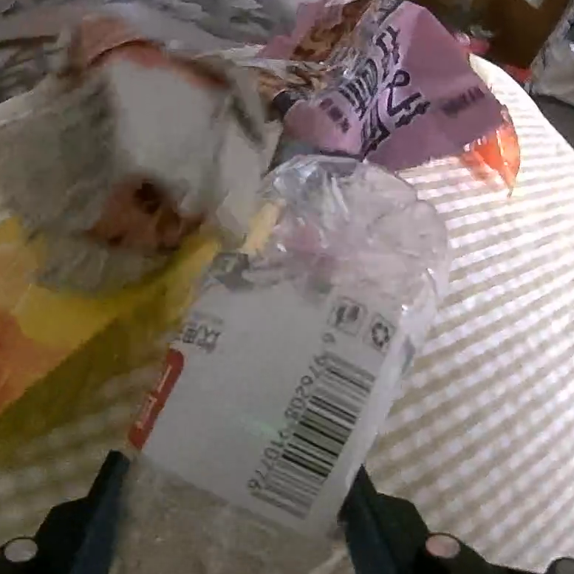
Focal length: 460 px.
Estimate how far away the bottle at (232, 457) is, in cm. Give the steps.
Actual size: about 4.8 cm
Edges: (138, 420), (342, 501)
Size in pixels = sqrt((342 - 138)^2 + (501 - 420)^2) = 219 px
Depth = focal length * actual size / size in pixels = 460 * 4.8 / 219 = 10.1 cm
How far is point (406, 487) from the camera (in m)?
0.15
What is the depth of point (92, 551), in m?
0.08
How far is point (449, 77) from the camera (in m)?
0.13
